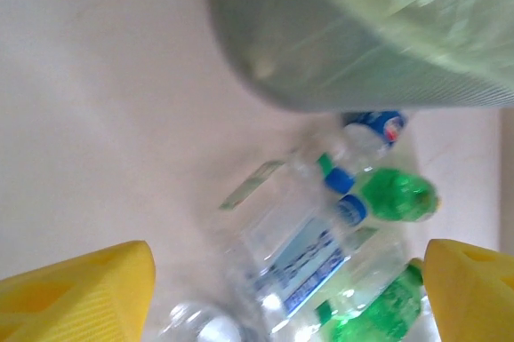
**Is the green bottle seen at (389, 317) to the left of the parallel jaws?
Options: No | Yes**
No

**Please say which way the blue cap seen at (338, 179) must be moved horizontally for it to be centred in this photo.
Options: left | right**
left

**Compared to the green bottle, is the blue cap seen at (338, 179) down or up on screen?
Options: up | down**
up

